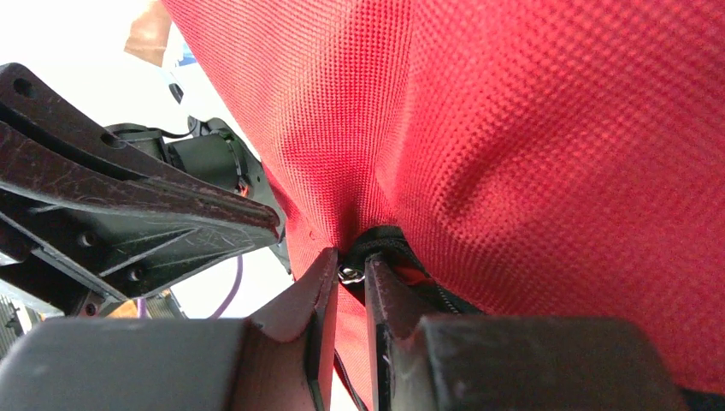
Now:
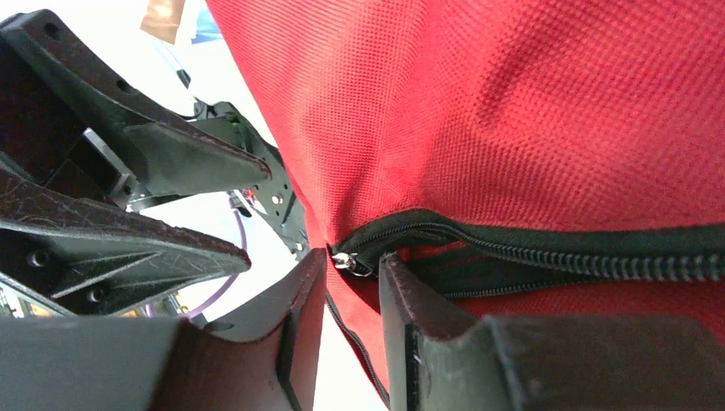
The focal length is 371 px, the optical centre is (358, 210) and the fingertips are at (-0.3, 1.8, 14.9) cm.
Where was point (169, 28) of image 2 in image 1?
[155, 51]
